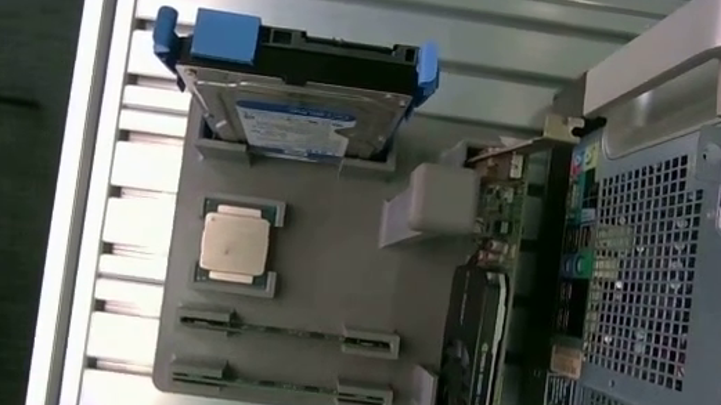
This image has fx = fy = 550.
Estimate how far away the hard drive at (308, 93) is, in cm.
24.3
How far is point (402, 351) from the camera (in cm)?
37.1
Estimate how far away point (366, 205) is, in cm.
37.4
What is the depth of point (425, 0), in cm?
38.9
